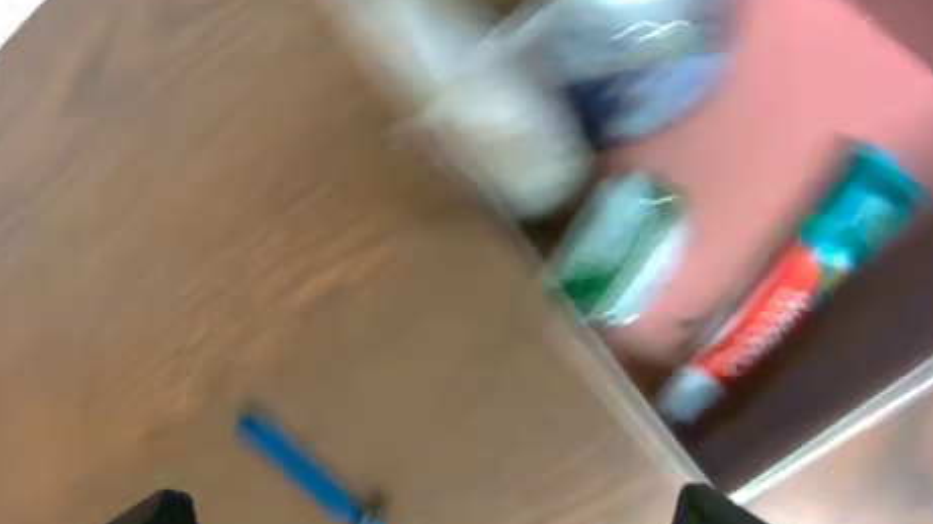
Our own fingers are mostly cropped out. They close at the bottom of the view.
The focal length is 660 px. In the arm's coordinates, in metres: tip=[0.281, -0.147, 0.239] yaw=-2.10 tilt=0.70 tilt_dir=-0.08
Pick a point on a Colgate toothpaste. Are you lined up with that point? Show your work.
Colgate toothpaste: at (869, 205)
Going straight down, the gripper lands at: (590, 434)
Offset right in the picture ≈ 0.126 m
Offset up in the picture ≈ 0.105 m
Picture right, in the arm's axes = (cos(yaw), sin(yaw)) = (cos(-2.10), sin(-2.10)) = (-0.505, -0.863)
Picture up, in the arm's axes = (-sin(yaw), cos(yaw)) = (0.863, -0.505)
Move = offset right · picture right + offset up · picture up = 0.126 · (-0.505, -0.863) + 0.105 · (0.863, -0.505) = (0.027, -0.162) m
Goal = tip + move = (0.281, -0.147) + (0.027, -0.162) = (0.308, -0.309) m
Length of the move = √(0.027² + (-0.162)²) = 0.164 m
Lined up (within 0.02 m)? 0.164 ≥ 0.02, so no
